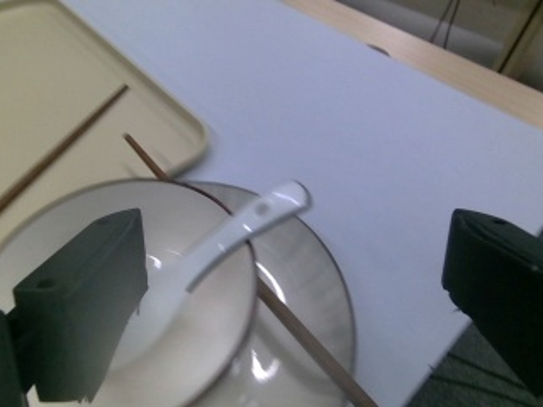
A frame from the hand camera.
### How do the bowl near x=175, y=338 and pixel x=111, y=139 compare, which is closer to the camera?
the bowl near x=175, y=338

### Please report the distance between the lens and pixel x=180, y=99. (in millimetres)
346 millimetres

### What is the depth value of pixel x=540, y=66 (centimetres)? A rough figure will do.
118 centimetres

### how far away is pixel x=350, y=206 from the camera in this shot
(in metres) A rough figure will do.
0.27 metres

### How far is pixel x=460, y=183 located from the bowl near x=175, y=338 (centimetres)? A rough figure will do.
24 centimetres

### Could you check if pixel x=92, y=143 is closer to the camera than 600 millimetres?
yes

